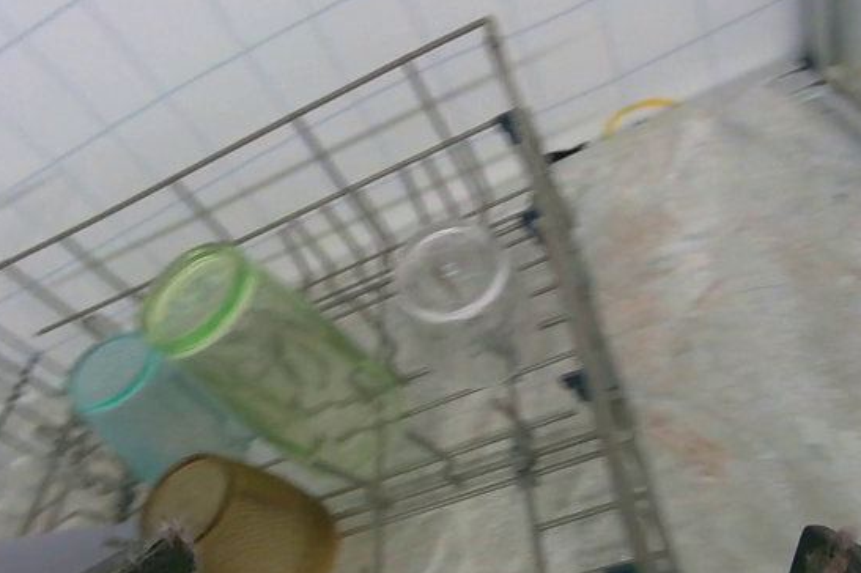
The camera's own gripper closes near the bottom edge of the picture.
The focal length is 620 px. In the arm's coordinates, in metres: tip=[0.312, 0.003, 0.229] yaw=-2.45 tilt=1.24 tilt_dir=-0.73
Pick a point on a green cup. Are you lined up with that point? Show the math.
Green cup: pixel (251, 345)
Where the gripper would land if it went straight down: below the image
Offset right in the image: about -0.144 m
Offset up in the image: about 0.149 m
Image right, in the arm's axes = (cos(yaw), sin(yaw)) = (cos(-2.45), sin(-2.45)) = (-0.770, -0.638)
Image up, in the arm's axes = (-sin(yaw), cos(yaw)) = (0.638, -0.770)
Move = offset right * image right + offset up * image up = -0.144 * (-0.770, -0.638) + 0.149 * (0.638, -0.770) = (0.206, -0.023) m
New position = tip + move = (0.312, 0.003) + (0.206, -0.023) = (0.518, -0.020) m
Distance to move = sqrt(0.206^2 + (-0.023)^2) = 0.207 m
Lined up (within 0.02 m)? 0.207 >= 0.02, so no
